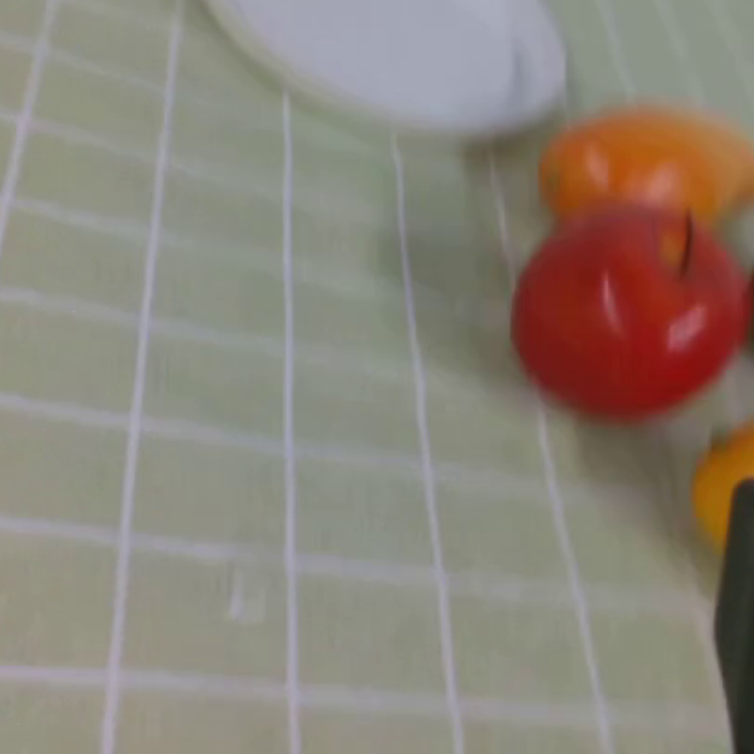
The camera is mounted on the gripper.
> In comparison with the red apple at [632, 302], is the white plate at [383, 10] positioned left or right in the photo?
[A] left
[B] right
A
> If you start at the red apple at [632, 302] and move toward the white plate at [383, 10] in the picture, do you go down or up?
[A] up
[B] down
A
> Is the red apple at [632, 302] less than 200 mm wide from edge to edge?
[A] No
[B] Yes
B
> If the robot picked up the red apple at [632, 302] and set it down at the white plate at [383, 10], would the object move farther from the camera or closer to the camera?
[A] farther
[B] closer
A
